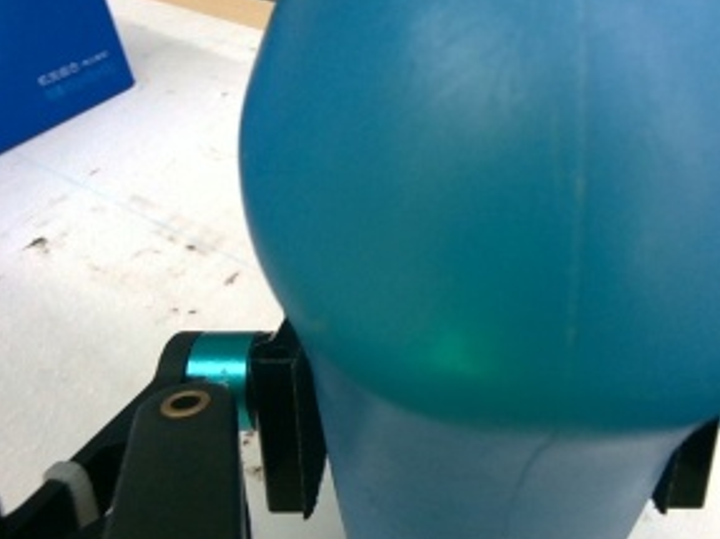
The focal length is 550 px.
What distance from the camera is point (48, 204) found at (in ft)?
0.991

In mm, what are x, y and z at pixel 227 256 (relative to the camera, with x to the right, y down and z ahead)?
(-63, -6, 267)

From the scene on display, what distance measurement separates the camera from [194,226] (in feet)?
0.930

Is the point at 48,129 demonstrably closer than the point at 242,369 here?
No

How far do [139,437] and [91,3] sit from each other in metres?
0.361

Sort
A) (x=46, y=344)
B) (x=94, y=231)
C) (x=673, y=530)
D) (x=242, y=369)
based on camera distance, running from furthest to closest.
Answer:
1. (x=94, y=231)
2. (x=46, y=344)
3. (x=673, y=530)
4. (x=242, y=369)

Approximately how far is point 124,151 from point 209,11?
24.0cm

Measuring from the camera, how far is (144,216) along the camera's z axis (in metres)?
0.291

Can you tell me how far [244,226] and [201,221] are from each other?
2.3 cm

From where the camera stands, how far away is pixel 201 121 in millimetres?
355

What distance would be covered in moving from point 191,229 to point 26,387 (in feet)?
0.328

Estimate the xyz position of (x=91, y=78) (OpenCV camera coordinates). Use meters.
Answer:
(-0.171, -0.122, 0.364)

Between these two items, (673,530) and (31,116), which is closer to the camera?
(673,530)

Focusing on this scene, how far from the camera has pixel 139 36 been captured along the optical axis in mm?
449

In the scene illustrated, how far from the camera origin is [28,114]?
341mm

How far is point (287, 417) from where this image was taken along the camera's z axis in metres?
0.084

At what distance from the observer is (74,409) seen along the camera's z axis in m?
0.214
